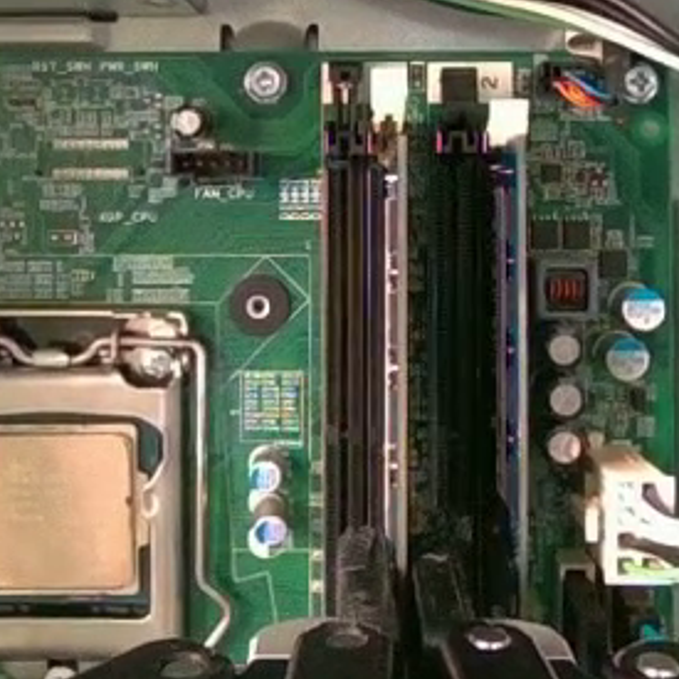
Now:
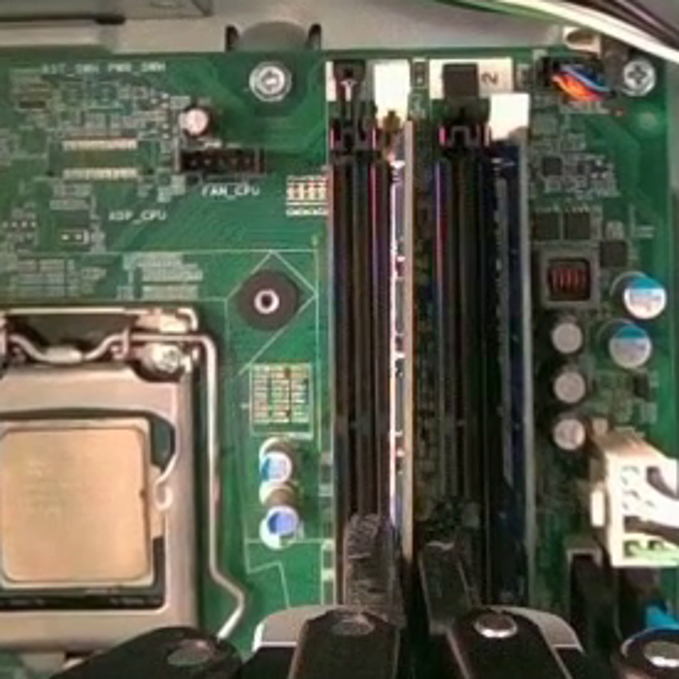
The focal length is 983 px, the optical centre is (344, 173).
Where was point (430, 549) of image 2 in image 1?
[425, 562]
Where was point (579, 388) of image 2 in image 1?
[575, 401]
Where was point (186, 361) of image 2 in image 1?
[175, 367]
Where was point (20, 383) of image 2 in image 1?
[6, 387]
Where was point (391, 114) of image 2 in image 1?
[387, 118]
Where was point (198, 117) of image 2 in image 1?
[191, 117]
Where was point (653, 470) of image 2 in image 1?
[649, 486]
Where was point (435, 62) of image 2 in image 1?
[434, 66]
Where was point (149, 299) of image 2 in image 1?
[138, 303]
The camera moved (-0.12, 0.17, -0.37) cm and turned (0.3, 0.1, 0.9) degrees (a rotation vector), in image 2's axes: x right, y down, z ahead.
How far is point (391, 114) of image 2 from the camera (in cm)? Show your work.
In image 1: (387, 118)
Lens distortion: small
With the camera's turn undone = (387, 118) rotated by (-0.3, -0.1, -0.9) degrees = (384, 123)
Parallax in y = 123 - 114 = 9 px, too small to triangulate
Depth by eye ~ 18.4 cm
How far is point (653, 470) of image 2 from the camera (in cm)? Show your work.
In image 1: (649, 486)
Lens distortion: small
With the camera's turn undone = (649, 486) rotated by (-0.3, -0.1, -0.9) degrees = (653, 487)
Parallax in y = 487 - 470 = 17 px
Pixels from centre = 487 - 173 = 314 px
Depth = (focal length * move down - pixels from centre * move ahead) / parallax = (983 * 0.17 - 314 * (-0.37)) / 17 = (167.11 - (-116.18)) / 17 = 283.29 / 17 = 16.7 cm
